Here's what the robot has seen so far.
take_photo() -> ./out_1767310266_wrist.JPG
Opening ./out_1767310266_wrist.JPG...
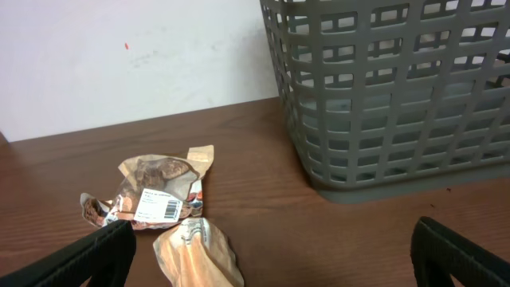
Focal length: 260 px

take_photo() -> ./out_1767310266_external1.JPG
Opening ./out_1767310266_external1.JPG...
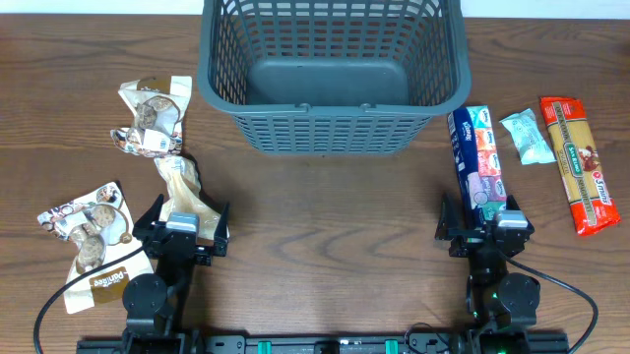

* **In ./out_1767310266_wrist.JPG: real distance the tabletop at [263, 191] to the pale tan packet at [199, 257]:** 0.154 meters
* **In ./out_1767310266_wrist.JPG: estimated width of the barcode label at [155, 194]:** 0.049 meters
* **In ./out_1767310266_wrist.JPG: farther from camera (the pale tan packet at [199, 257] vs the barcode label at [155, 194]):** the barcode label
